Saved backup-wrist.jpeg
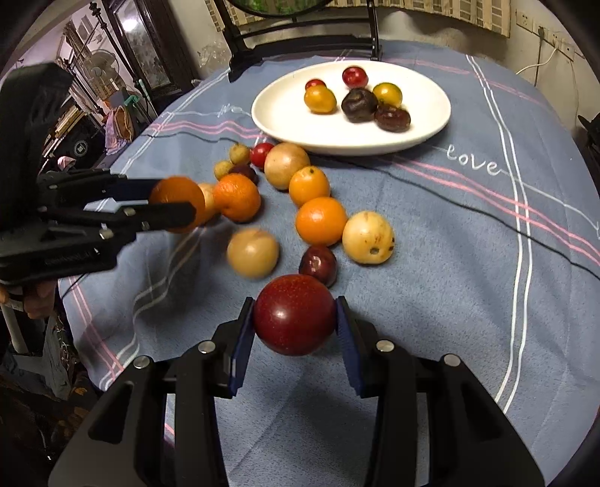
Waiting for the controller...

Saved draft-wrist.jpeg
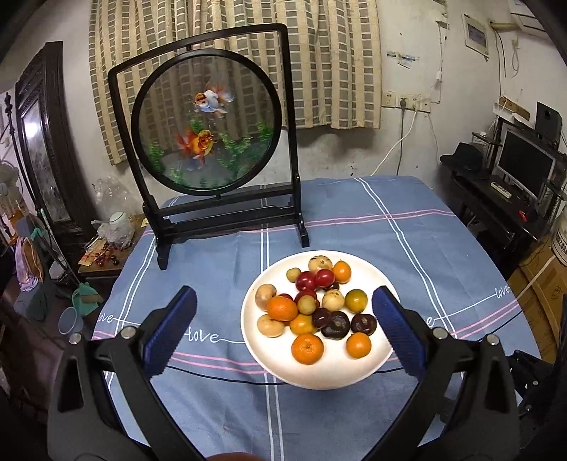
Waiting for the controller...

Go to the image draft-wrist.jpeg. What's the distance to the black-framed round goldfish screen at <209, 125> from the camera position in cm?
36
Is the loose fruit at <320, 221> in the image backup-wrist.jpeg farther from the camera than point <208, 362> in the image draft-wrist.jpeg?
no
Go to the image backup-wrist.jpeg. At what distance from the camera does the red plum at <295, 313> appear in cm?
10
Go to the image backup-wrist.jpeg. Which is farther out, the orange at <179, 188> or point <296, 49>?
point <296, 49>
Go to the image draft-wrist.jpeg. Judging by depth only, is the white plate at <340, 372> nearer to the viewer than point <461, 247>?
yes
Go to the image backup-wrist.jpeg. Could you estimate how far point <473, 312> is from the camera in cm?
13
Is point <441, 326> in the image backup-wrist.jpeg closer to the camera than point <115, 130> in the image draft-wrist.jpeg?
yes
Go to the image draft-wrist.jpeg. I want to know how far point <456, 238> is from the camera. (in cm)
42
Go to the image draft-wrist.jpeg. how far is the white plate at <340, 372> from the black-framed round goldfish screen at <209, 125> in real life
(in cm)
47
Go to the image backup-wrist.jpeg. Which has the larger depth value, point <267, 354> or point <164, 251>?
point <164, 251>
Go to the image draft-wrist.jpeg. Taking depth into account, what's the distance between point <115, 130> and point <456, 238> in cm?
154
